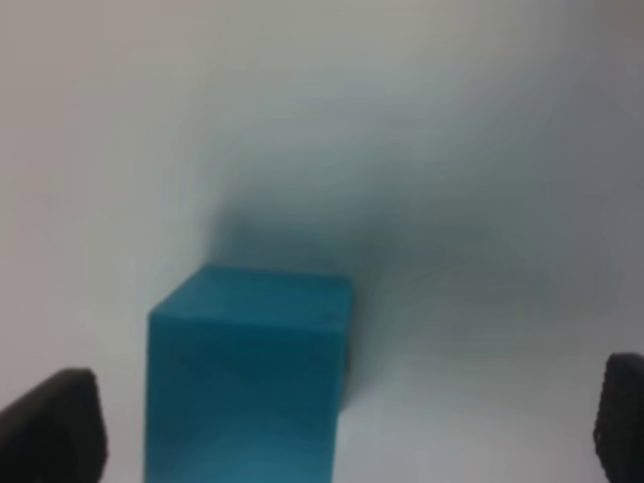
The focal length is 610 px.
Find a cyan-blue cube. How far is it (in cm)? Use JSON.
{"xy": [247, 373], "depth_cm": 11.9}
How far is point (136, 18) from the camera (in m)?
0.154
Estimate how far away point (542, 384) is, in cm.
16.3
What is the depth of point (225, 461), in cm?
12.2
